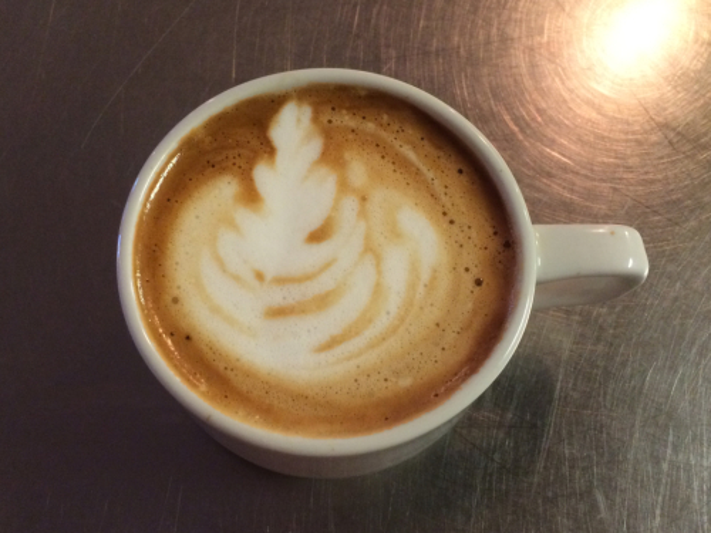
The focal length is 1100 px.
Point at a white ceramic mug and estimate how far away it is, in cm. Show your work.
Pixel: (536, 286)
Edge pixels: (135, 341), (643, 248)
Span in pixels = √((643 − 135)² + (341 − 248)²) = 516 px
Physical span ≈ 11.4 cm
Depth = focal length × physical span / span in pixels = 1100 × 11.4 / 516 = 24.3 cm
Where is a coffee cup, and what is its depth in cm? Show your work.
Pixel: (340, 269)
Edge pixels: (118, 269), (647, 265)
Span in pixels = √((647 − 118)² + (269 − 265)²) = 529 px
Physical span ≈ 11.7 cm
Depth = focal length × physical span / span in pixels = 1100 × 11.7 / 529 = 24.3 cm
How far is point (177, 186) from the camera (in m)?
0.251
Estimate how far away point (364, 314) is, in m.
0.241
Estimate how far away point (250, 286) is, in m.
0.243
